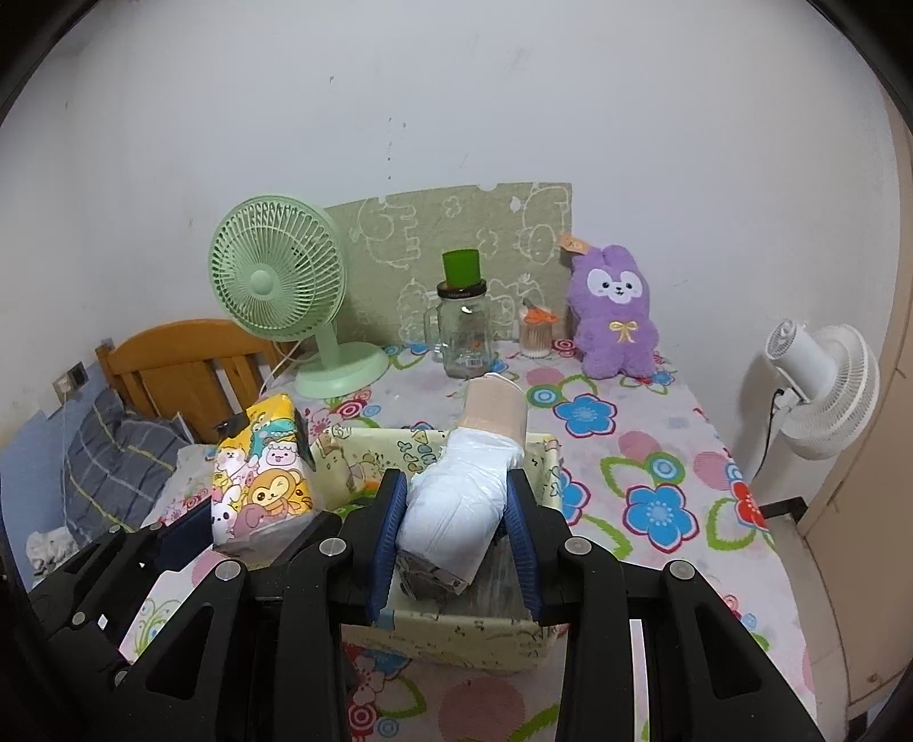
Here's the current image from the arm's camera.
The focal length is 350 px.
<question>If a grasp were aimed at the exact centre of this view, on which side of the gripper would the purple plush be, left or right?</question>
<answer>right</answer>
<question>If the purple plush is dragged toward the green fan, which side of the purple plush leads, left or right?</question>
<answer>left</answer>
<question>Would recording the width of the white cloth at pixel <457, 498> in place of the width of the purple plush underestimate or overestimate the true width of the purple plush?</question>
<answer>underestimate</answer>
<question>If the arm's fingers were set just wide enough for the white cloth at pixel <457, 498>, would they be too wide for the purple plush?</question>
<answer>no</answer>
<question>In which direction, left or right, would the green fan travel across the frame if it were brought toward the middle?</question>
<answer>right</answer>
